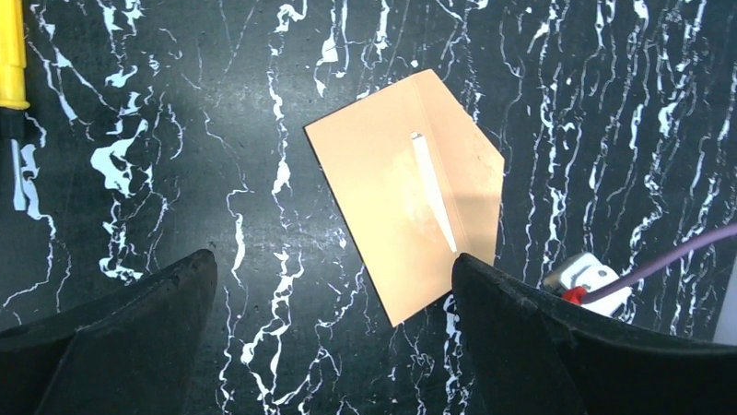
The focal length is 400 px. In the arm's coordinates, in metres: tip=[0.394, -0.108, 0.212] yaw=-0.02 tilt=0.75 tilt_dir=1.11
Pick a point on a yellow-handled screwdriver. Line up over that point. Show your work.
Yellow-handled screwdriver: at (8, 49)
Where the gripper would land: (248, 184)
Offset right in the image ≈ -0.144 m
Offset up in the image ≈ 0.092 m
Image right, in the arm's axes = (cos(yaw), sin(yaw)) = (cos(-0.02), sin(-0.02)) = (1.000, -0.020)
Image up, in the arm's axes = (-sin(yaw), cos(yaw)) = (0.020, 1.000)
Move = offset right × image right + offset up × image up = -0.144 × (1.000, -0.020) + 0.092 × (0.020, 1.000) = (-0.142, 0.095) m
Target = tip + move = (0.394, -0.108) + (-0.142, 0.095) = (0.252, -0.013) m
Distance to move = √((-0.142)² + 0.095²) = 0.171 m
Lined up to begin with (within 0.02 m)? 0.171 ≥ 0.02, so no
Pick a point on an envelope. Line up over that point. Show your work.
Envelope: at (410, 160)
Where the gripper would land: (248, 184)
Offset right in the image ≈ 0.149 m
Offset up in the image ≈ 0.015 m
Image right, in the arm's axes = (cos(yaw), sin(yaw)) = (cos(-0.02), sin(-0.02)) = (1.000, -0.020)
Image up, in the arm's axes = (-sin(yaw), cos(yaw)) = (0.020, 1.000)
Move = offset right × image right + offset up × image up = 0.149 × (1.000, -0.020) + 0.015 × (0.020, 1.000) = (0.149, 0.012) m
Target = tip + move = (0.394, -0.108) + (0.149, 0.012) = (0.543, -0.096) m
Distance to move = √(0.149² + 0.012²) = 0.149 m
Lined up to begin with (within 0.02 m)? 0.149 ≥ 0.02, so no
